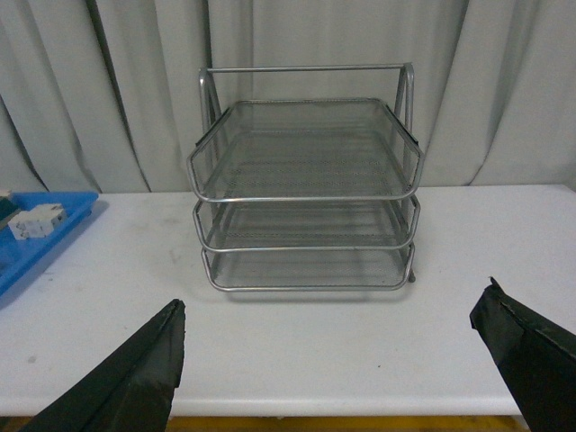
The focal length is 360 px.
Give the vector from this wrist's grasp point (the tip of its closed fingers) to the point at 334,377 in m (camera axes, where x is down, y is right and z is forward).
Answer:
(0.141, 0.040, 0.270)

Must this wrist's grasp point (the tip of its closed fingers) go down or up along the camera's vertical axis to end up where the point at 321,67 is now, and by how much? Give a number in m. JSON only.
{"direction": "up", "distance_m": 0.270}

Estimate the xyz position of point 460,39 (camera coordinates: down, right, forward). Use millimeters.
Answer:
(-286, 271, 560)

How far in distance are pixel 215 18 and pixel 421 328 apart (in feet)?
1.742

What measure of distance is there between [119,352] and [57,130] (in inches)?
28.37

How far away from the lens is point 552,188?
69.5cm

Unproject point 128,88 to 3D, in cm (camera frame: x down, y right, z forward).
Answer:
(-22.6, -27.4, 60.9)

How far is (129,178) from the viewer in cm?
71.6

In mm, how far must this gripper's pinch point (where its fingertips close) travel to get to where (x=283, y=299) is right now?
381

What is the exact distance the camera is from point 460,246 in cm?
55.9

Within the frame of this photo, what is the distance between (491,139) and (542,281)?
283 millimetres

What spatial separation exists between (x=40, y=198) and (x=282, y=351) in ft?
1.952

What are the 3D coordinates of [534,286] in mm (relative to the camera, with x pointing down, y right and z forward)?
(89, 330, 477)

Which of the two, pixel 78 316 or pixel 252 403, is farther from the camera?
pixel 78 316

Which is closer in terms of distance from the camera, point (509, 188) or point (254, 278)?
point (254, 278)

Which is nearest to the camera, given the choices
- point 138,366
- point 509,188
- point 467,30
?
point 138,366

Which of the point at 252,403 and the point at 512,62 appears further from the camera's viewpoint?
the point at 512,62

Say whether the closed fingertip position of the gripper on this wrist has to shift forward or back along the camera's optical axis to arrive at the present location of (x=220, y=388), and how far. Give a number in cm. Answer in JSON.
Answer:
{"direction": "forward", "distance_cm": 26.5}

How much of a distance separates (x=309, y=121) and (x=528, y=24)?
0.368 meters

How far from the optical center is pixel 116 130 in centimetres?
65.7

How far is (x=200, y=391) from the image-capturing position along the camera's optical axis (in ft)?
1.190

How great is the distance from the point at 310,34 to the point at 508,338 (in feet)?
1.896

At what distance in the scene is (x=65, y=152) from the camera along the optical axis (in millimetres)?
681

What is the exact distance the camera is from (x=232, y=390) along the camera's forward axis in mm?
363

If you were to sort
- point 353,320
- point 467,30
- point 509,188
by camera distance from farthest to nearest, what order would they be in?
point 509,188
point 467,30
point 353,320

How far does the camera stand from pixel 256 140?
0.653m

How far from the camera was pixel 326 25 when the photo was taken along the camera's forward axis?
55.6cm
